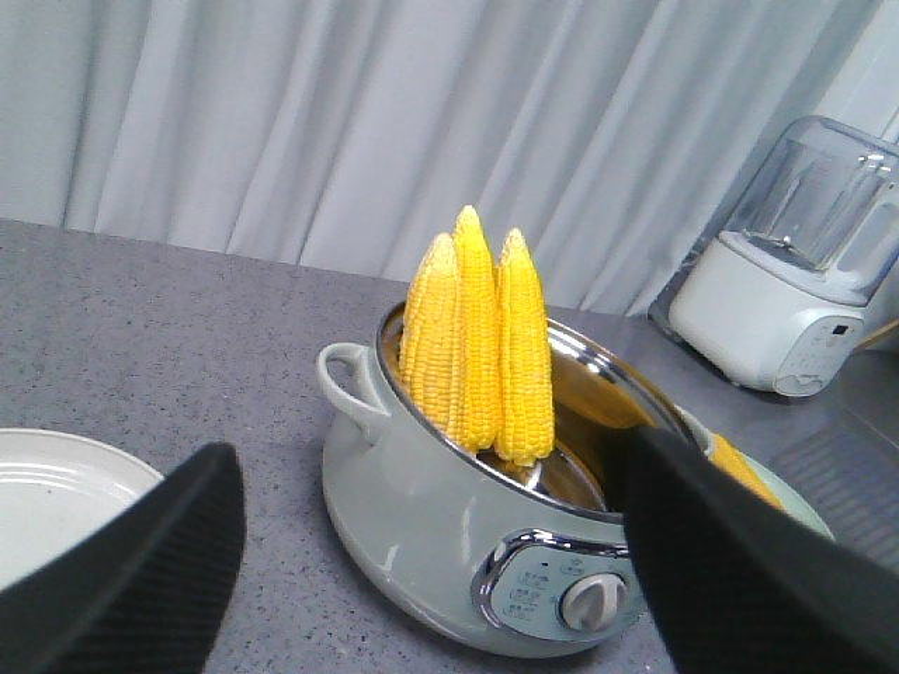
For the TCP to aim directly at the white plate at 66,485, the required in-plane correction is 8.4 inches left and 7.0 inches down.
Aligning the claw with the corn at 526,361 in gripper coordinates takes 2.9 inches right and 5.9 inches down.
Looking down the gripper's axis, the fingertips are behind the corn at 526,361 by 14.0 inches.
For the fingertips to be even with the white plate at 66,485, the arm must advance 9.8 inches.
